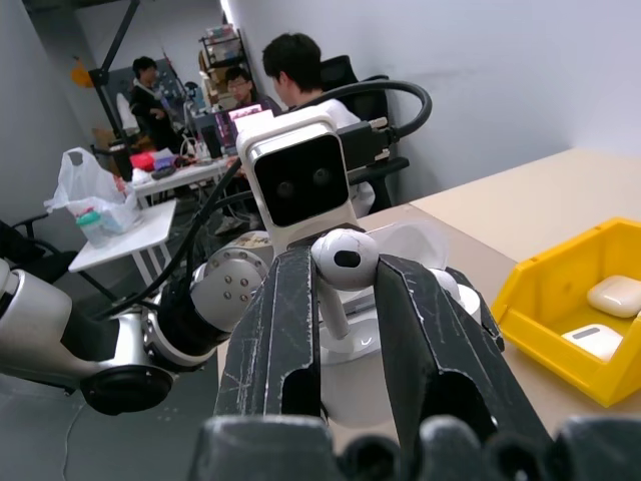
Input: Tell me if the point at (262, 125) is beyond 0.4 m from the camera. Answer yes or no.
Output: No
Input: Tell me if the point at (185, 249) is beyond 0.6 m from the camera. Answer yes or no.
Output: No
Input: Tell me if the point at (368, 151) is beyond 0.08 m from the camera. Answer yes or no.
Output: Yes
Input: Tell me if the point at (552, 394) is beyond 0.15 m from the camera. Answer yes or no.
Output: Yes
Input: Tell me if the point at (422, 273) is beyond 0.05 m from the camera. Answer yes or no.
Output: Yes
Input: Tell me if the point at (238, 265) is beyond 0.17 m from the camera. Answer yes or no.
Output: Yes
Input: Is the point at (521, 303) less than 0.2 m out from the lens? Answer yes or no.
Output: No
